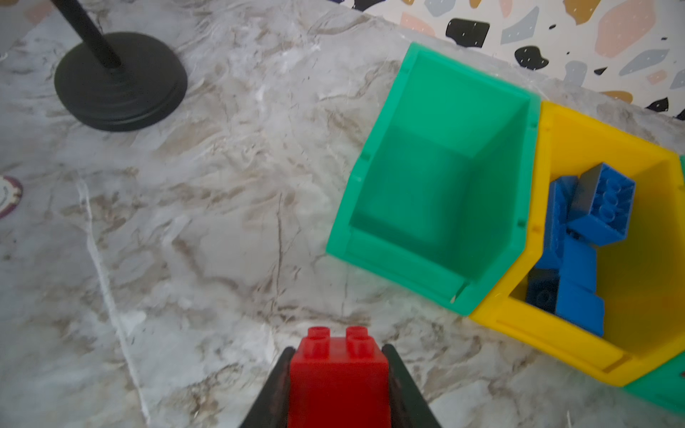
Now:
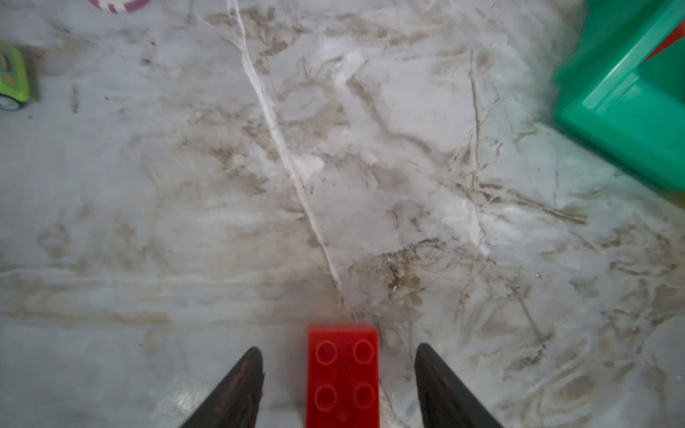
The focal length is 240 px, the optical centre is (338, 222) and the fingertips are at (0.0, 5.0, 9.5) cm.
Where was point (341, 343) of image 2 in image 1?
out of view
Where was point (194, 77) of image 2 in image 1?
[45, 263]
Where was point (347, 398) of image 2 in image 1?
out of view
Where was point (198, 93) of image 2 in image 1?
[47, 275]
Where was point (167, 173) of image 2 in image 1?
[12, 349]
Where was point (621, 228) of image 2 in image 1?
[400, 323]
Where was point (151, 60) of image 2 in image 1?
[11, 256]
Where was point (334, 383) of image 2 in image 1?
out of view
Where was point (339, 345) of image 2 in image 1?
out of view
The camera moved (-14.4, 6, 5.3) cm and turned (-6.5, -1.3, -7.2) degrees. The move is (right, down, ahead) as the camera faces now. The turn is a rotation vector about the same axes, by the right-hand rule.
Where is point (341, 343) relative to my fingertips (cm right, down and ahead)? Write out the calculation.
In image 1: out of view, so can't triangulate
Estimated depth ≈ 10.6 cm
Right of the camera ≈ 0.1 cm
Down from the camera ≈ 5.0 cm
From the fingertips = (right, down, depth) - fingertips = (0.1, 5.0, 10.6) - (0.0, 5.0, 9.5) = (0.1, 0.0, 1.1) cm
Between the fingers? maybe
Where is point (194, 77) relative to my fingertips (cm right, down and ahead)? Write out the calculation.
In image 1: (45, 263)
Lens distortion: small
Without the rotation = (45, 263) rotated by (6.5, 1.3, 7.2) degrees = (58, 199)
Shift in x = 58 - 194 = -136 px
Pixels from centre = 58 - 338 = -280 px
Depth = (focal length * move right - pixels from centre * move ahead) / shift = (240 * (-14.4) - (-280) * 5.3) / (-136) = (-3456 - (-1484)) / (-136) = -1972 / (-136) = 14.5 cm
Right of the camera ≈ -8.7 cm
Down from the camera ≈ -8.2 cm
From the fingertips = (right, down, depth) - fingertips = (-8.7, -8.2, 14.5) - (0.0, 5.0, 9.5) = (-8.7, -13.2, 5.0) cm
Between the fingers? no
